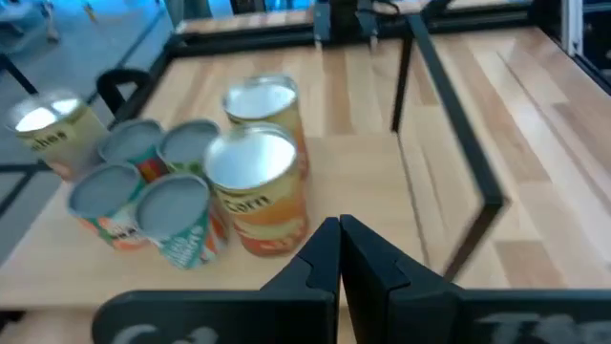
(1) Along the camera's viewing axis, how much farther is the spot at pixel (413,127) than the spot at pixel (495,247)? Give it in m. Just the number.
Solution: 0.126
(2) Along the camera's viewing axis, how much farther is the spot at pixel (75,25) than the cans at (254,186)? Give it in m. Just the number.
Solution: 2.847
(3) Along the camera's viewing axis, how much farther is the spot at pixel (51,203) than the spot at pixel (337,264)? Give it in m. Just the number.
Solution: 0.275
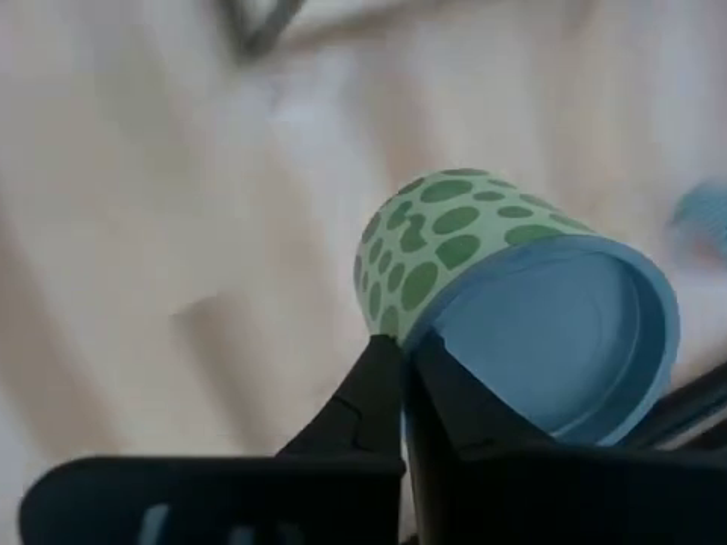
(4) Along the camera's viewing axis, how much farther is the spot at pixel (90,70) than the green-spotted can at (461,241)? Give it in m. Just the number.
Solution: 0.105
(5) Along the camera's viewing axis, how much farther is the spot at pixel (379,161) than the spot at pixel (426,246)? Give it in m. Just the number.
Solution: 0.156
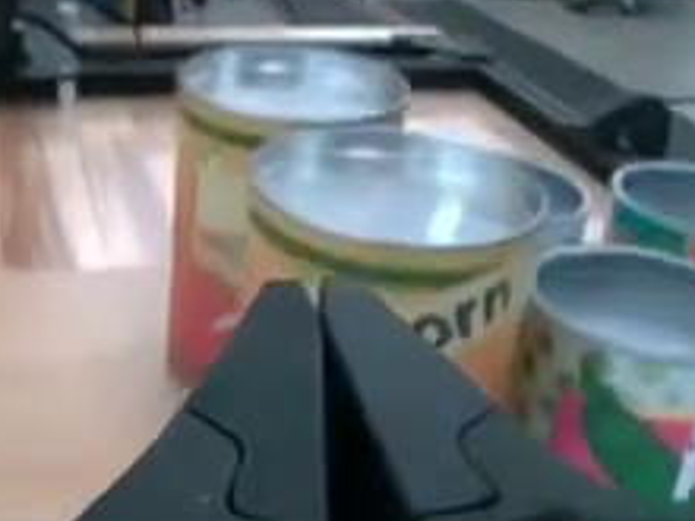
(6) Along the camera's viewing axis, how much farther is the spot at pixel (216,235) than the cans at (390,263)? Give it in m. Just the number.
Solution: 0.078
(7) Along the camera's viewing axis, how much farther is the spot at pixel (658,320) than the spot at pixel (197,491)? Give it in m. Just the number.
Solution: 0.230
